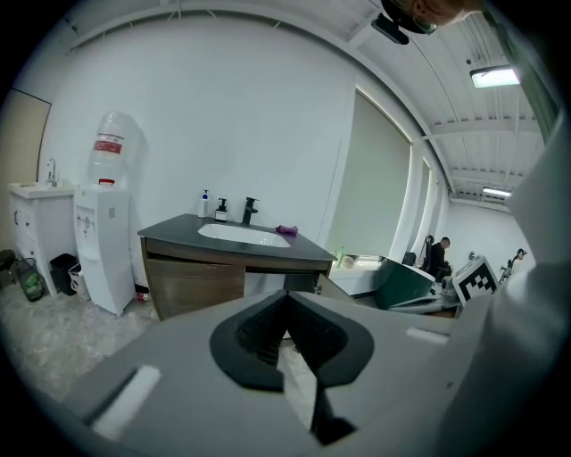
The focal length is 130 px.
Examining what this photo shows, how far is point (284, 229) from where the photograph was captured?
0.892m

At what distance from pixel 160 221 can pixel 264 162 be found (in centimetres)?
80.7

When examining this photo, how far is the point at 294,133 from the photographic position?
85.7 cm

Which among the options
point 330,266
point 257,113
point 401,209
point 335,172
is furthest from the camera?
point 401,209

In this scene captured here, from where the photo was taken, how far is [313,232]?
109.5 centimetres

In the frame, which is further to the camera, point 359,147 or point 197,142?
point 359,147

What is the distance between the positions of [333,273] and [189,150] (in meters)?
1.591

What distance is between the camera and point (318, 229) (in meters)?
1.108

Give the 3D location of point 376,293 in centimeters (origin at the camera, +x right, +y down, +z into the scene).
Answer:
(125.8, 90.9, 153.6)

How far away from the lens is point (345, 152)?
104.4 centimetres

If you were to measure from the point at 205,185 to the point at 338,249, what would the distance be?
1.401 metres

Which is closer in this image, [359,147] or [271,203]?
[271,203]

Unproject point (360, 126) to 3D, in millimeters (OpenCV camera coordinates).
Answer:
(868, -1169, 1214)

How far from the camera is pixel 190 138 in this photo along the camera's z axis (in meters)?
0.649

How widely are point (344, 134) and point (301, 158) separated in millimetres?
532

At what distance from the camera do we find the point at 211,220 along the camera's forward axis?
763mm

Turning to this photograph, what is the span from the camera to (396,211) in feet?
5.774
